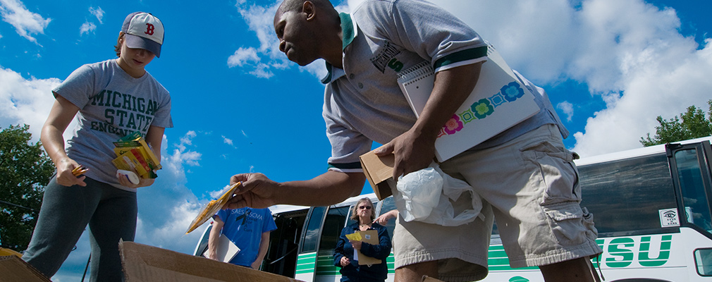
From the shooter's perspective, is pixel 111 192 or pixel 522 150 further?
pixel 111 192

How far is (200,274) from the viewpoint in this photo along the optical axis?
0.94 meters

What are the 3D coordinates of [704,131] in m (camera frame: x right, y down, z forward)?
(15.54, -0.42, 20.64)

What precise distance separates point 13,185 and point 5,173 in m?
0.72

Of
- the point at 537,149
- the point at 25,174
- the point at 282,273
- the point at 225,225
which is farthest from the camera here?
the point at 25,174

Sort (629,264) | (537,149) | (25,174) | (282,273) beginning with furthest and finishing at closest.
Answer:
(25,174) > (282,273) > (629,264) > (537,149)

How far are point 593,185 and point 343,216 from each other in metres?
3.77

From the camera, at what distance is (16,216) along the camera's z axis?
23.1 m

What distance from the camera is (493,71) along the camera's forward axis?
1655mm

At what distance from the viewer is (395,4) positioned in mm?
1692

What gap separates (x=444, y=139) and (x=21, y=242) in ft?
86.5

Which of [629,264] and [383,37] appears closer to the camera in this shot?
[383,37]

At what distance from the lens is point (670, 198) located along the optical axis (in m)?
4.23

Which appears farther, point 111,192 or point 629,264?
point 629,264

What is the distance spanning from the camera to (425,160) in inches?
61.7

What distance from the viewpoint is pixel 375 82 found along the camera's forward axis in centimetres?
179

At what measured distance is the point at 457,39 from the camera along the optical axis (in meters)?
1.57

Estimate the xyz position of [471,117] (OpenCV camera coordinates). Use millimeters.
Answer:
(403, -82, 1608)

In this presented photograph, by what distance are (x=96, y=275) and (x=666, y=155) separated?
473cm

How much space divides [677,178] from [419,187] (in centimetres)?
388

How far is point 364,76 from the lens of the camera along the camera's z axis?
179cm

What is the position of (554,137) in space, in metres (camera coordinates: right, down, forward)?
(0.68, -0.01, 1.60)

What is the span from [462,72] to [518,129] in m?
0.29
